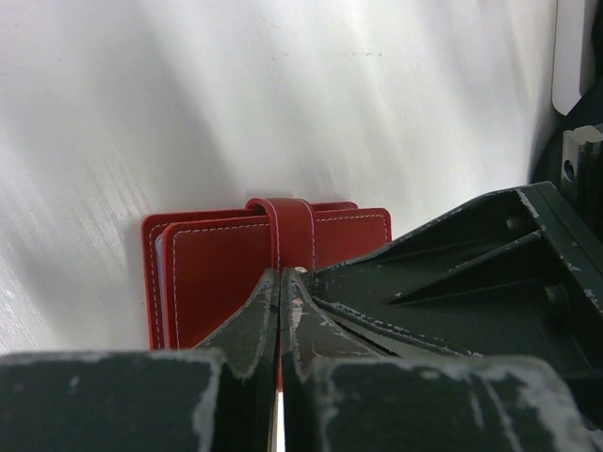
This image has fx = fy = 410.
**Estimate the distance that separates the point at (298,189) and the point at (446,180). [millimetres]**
~111 millimetres

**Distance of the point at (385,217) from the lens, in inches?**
7.2 inches or so.

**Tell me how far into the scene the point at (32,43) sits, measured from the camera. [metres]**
Maybe 0.124 metres.

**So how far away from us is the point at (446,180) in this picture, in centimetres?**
Maybe 25.1 centimetres.

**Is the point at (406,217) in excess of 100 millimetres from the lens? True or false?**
true

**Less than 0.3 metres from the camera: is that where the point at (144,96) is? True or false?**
true

